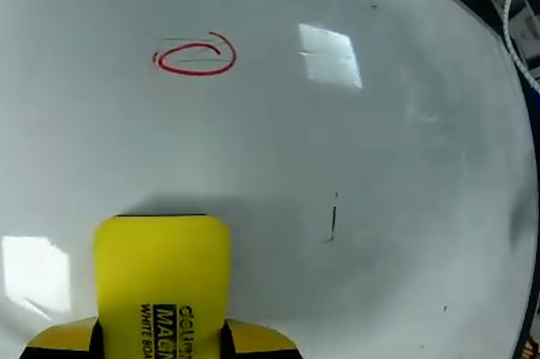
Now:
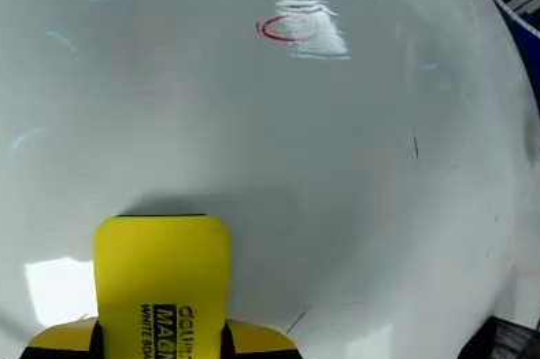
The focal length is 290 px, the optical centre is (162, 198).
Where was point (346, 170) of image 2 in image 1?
hidden
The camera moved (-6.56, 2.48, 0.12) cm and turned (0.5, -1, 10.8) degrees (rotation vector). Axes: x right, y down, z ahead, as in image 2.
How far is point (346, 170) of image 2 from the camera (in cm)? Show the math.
In image 1: hidden, so can't triangulate
Estimated depth ≈ 12.4 cm
